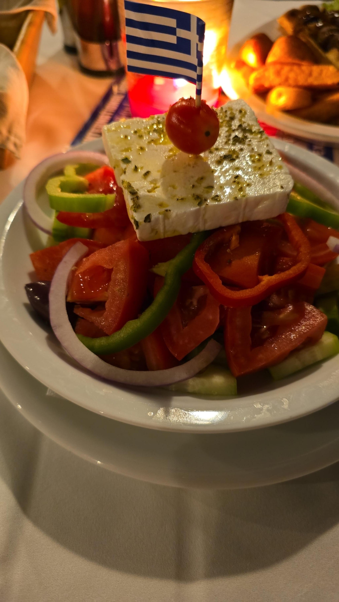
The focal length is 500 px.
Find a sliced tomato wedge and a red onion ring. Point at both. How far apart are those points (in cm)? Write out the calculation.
Sliced tomato wedge: at (274, 342), depth ~ 25.7 cm
Red onion ring: at (93, 359), depth ~ 24.9 cm
Difference across the image ~ 9.2 cm
Depth difference = 25.7 - 24.9 = 0.8 cm
Total distance = sqrt(difference across the image**2 + depth difference**2) = sqrt(9.2**2 + 0.8**2) = 9.2 cm
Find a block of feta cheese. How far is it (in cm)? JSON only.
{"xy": [197, 177], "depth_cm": 27.4}
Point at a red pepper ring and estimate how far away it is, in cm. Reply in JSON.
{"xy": [264, 280], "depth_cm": 25.6}
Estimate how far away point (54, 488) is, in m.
0.25
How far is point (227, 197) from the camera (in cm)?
26.4
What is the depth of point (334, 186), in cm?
32.3
